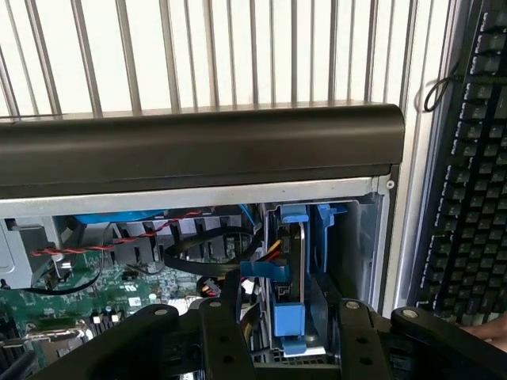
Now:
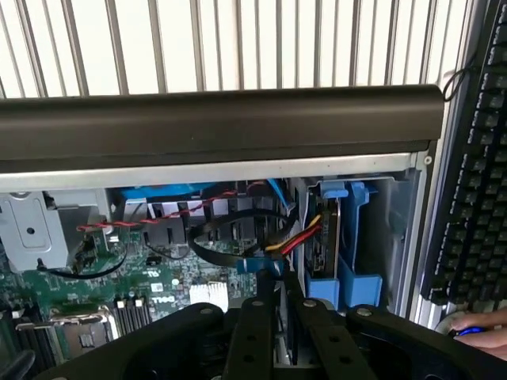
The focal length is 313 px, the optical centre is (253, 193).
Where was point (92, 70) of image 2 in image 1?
[62, 84]
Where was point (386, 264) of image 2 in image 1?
[358, 285]
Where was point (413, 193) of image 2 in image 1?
[377, 217]
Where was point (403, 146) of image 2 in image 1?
[364, 170]
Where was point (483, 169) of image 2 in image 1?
[467, 181]
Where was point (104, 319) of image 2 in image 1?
[81, 334]
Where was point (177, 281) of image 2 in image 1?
[154, 295]
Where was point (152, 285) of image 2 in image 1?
[130, 299]
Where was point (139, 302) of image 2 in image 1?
[116, 317]
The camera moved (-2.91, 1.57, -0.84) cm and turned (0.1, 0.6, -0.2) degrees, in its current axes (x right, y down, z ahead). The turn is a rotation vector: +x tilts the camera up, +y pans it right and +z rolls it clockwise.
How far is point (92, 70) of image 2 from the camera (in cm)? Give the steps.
In image 1: (62, 84)
Lens distortion: small
Without the rotation = (62, 84) rotated by (-0.1, -0.6, 0.2) degrees = (58, 83)
Shift in x = 58 - 92 = -34 px
Pixels from centre = 58 - 253 = -195 px
Depth = (focal length · move right - pixels from centre · move ahead) / shift = (313 · (-2.91) - (-195) · (-0.84)) / (-34) = (-910.83 - 163.8) / (-34) = -1074.63 / (-34) = 31.6 cm
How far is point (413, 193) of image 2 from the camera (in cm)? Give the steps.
In image 1: (377, 217)
Lens distortion: small
Without the rotation = (377, 217) rotated by (-0.1, -0.6, 0.2) degrees = (373, 218)
Shift in x = 373 - 413 = -40 px
Pixels from centre = 373 - 253 = 120 px
Depth = (focal length · move right - pixels from centre · move ahead) / shift = (313 · (-2.91) - 120 · (-0.84)) / (-40) = (-910.83 - (-100.8)) / (-40) = -810.03 / (-40) = 20.3 cm
